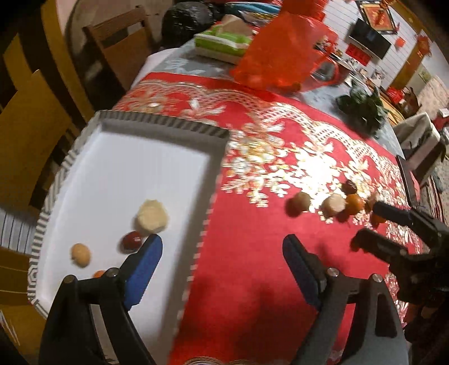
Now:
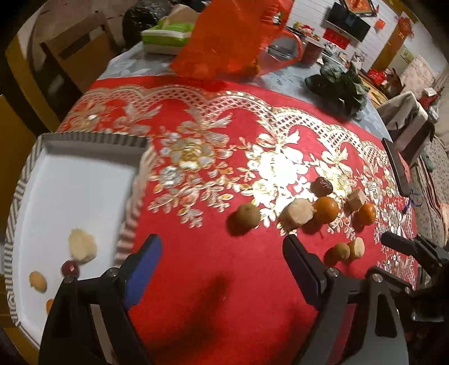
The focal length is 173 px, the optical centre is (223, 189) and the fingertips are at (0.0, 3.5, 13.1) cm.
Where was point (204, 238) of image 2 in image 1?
[269, 216]
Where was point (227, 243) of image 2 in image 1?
[286, 222]
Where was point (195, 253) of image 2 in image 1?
[262, 227]
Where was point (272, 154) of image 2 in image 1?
[314, 158]
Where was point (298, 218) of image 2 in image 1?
[335, 207]
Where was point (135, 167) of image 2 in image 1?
[210, 154]
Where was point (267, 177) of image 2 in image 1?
[312, 175]
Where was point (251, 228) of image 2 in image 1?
[302, 212]
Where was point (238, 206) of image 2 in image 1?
[293, 194]
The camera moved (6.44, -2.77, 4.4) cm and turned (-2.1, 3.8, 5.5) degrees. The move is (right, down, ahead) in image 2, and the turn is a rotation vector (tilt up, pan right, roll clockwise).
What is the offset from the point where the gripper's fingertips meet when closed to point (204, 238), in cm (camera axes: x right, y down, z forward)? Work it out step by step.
Same point in image 1: (269, 216)
Lens distortion: small
Without the rotation = (269, 216) rotated by (2.1, -3.8, -5.5) degrees = (259, 205)
Parallax in x = 259 − 204 = 55 px
Pixels from centre = 259 − 223 = 36 px
Depth = (focal length × move right − pixels from centre × move ahead) ÷ parallax = (173 × 6.44 − 36 × 4.4) ÷ 55 = (1114.12 − 158.4) ÷ 55 = 955.72 ÷ 55 = 17.4 cm
Right of the camera ≈ -1.9 cm
Down from the camera ≈ 5.1 cm
From the fingertips = (right, down, depth) − fingertips = (-1.9, 5.1, 17.4) − (0.0, 3.5, 13.1) = (-1.9, 1.6, 4.3) cm
Is that point where the fingertips would close? no
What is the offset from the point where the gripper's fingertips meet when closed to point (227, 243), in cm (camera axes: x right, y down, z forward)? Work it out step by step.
Same point in image 1: (286, 222)
Lens distortion: too large to triangulate
Depth by eye ≈ 16.8 cm
Right of the camera ≈ 0.5 cm
Down from the camera ≈ 5.5 cm
From the fingertips = (right, down, depth) − fingertips = (0.5, 5.5, 16.8) − (0.0, 3.5, 13.1) = (0.5, 2.0, 3.7) cm
Is that point where the fingertips would close? no
